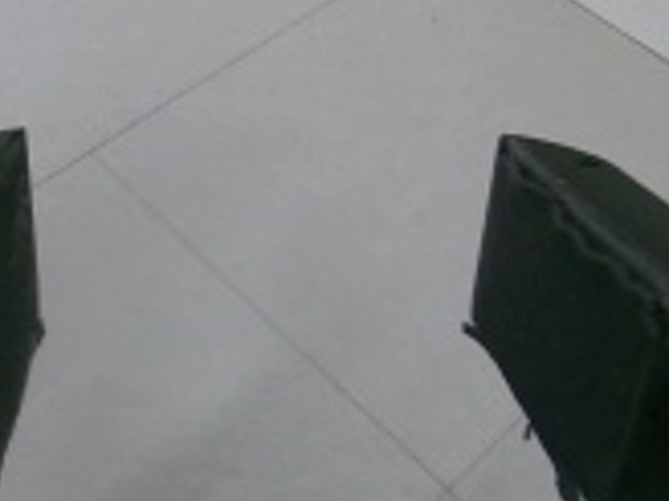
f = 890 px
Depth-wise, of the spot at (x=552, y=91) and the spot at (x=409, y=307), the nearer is the spot at (x=409, y=307).
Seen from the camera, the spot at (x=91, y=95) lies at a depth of 18.0cm.
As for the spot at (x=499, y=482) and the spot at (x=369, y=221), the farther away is the spot at (x=369, y=221).
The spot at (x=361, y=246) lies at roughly 16.6cm from the camera.
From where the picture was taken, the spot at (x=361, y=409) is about 14.7cm away.
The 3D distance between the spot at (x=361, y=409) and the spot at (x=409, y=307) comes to 2.2cm.
